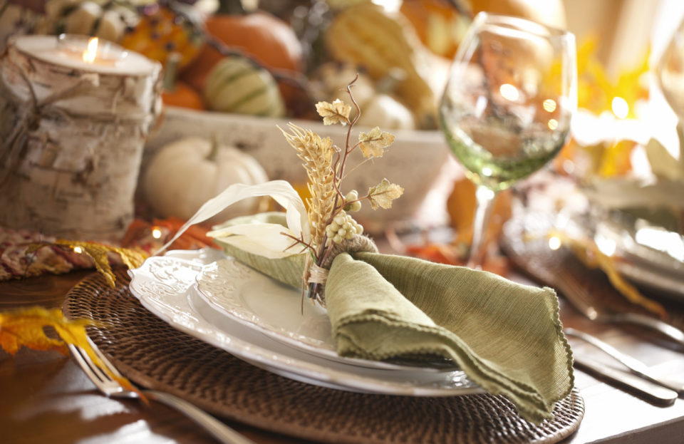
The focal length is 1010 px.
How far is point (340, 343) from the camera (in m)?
0.525
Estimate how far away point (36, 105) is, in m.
0.679
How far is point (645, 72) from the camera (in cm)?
114.4
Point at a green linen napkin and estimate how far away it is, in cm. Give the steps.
Position in the image: (443, 321)
Endpoints: (226, 246), (571, 363)
Apparent size = sqrt((571 - 226)**2 + (363 - 246)**2) = 364 px
Physical size ~ 20.3 cm
Depth = focal length * physical size / apparent size = 1010 * 20.3 / 364 = 56.3 cm
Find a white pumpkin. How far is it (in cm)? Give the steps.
Position in the image: (199, 178)
Endpoints: (144, 181), (265, 174)
Apparent size = sqrt((265 - 144)**2 + (181 - 174)**2) = 121 px
Physical size ~ 10.0 cm
Depth = focal length * physical size / apparent size = 1010 * 10.0 / 121 = 83.5 cm
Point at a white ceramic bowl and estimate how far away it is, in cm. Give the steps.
Position in the image: (284, 162)
Endpoints: (162, 124), (436, 179)
Apparent size = sqrt((436 - 162)**2 + (179 - 124)**2) = 279 px
Physical size ~ 25.3 cm
Depth = focal length * physical size / apparent size = 1010 * 25.3 / 279 = 91.6 cm
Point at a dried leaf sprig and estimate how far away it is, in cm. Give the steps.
Position in the image: (333, 177)
Endpoints: (322, 301), (352, 80)
Apparent size = sqrt((352 - 322)**2 + (301 - 80)**2) = 223 px
Physical size ~ 12.9 cm
Depth = focal length * physical size / apparent size = 1010 * 12.9 / 223 = 58.4 cm
